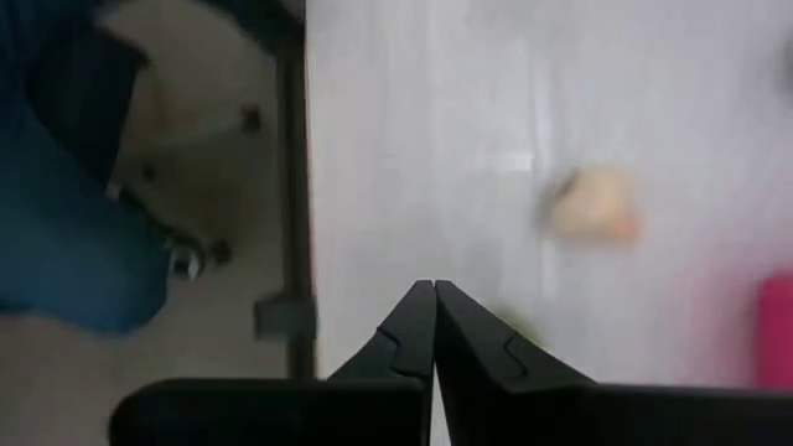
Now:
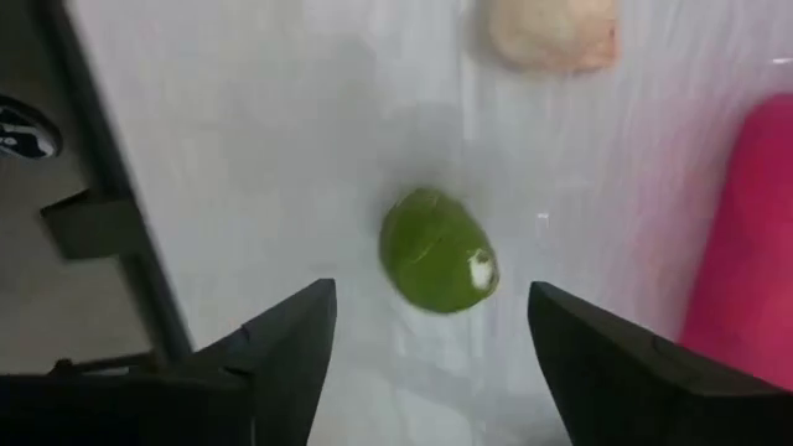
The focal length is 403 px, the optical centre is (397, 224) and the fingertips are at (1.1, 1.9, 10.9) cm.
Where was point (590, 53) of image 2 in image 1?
[618, 233]
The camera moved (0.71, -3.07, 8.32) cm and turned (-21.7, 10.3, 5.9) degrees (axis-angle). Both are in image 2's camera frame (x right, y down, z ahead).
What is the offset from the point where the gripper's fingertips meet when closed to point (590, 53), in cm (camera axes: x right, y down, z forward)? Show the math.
Same point in image 1: (618, 233)
Lens distortion: small
Without the rotation = (618, 233) rotated by (21.7, -10.3, -5.9) degrees = (535, 60)
Parallax in x = 535 - 590 = -55 px
Pixels from centre = 535 - 397 = 138 px
Depth = (focal length * move right - pixels from centre * move ahead) / parallax = (403 * 0.71 - 138 * 8.32) / (-55) = (286.13 - 1148.16) / (-55) = -862.03 / (-55) = 15.7 cm
Right of the camera = (x - centre x) * depth / focal length = (590 - 397) * 15.7 / 403 = 7.5 cm
Down from the camera = (y - centre y) * depth / focal length = (53 - 224) * 15.7 / 403 = -6.7 cm
From the fingertips = (right, down, depth) - fingertips = (7.5, -6.7, 15.7) - (1.1, 1.9, 10.9) = (6.4, -8.6, 4.8) cm
Between the fingers? no
